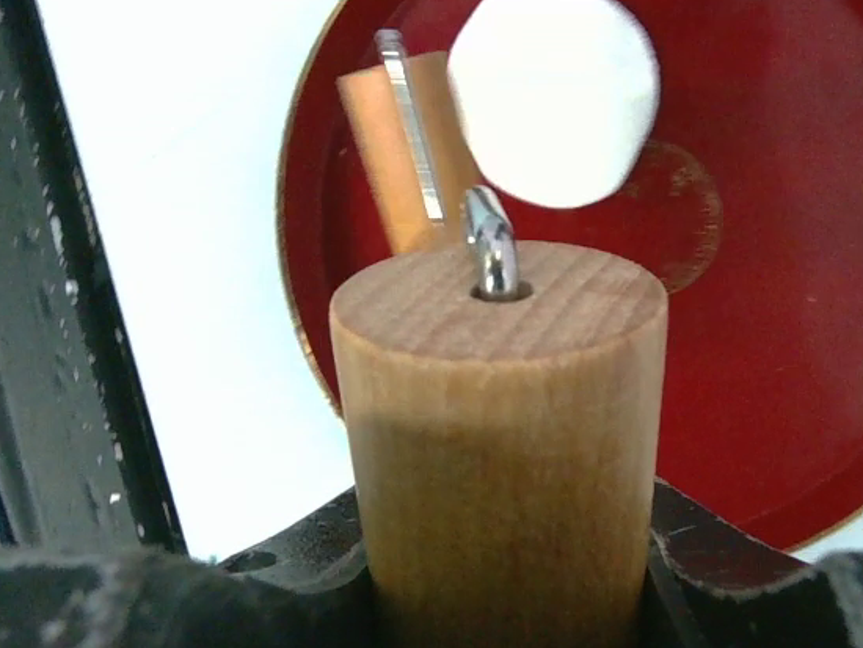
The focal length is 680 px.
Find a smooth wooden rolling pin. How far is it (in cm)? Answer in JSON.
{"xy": [502, 393], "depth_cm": 6.5}
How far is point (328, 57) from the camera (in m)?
0.276
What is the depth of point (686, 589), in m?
0.063
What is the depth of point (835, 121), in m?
0.292
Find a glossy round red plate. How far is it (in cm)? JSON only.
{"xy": [812, 207], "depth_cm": 29.4}
